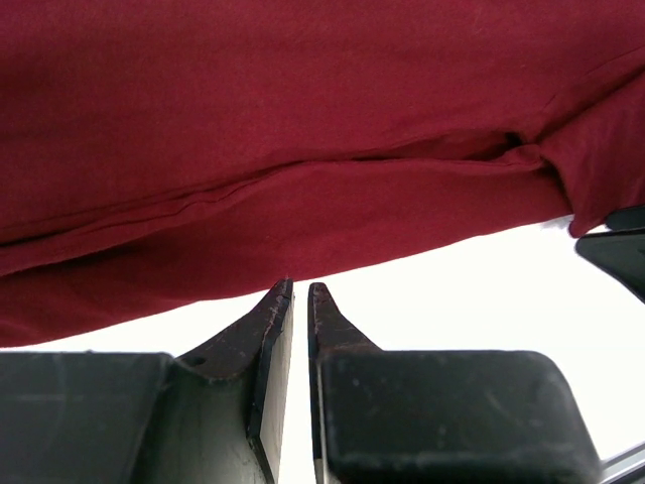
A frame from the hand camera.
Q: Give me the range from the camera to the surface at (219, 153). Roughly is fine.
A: 7 inches
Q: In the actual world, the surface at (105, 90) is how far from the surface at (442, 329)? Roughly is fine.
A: 9 inches
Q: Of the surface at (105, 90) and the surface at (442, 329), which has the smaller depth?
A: the surface at (105, 90)
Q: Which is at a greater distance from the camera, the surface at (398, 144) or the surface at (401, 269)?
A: the surface at (401, 269)
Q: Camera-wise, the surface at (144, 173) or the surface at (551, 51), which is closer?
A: the surface at (144, 173)
